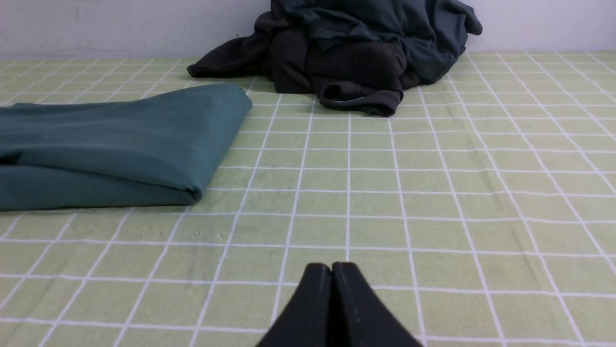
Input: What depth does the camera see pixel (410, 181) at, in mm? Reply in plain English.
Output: Looking through the camera, pixel (410, 181) is about 425 mm away.
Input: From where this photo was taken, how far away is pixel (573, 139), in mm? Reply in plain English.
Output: Pixel (573, 139) appears at a camera distance of 484 mm.
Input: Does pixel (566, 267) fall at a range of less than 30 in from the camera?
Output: yes
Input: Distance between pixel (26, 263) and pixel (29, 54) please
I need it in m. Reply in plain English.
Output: The distance of pixel (26, 263) from pixel (29, 54) is about 0.569 m.
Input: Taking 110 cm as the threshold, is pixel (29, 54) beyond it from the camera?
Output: no
